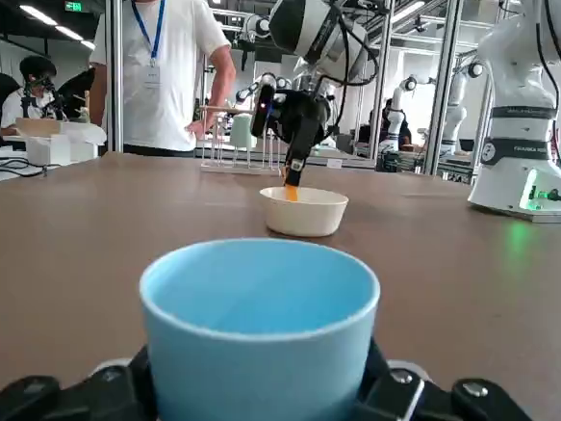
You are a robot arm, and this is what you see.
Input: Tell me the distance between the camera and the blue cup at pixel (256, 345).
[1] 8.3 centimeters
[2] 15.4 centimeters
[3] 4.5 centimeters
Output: [1]
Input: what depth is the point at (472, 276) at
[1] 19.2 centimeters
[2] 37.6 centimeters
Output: [2]
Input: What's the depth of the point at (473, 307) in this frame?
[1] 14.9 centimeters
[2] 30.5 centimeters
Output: [2]
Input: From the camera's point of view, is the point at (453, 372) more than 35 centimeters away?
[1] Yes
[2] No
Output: [2]
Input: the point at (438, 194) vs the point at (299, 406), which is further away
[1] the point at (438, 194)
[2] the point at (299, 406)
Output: [1]
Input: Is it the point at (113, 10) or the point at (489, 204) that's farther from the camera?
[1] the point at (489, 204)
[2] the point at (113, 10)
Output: [2]
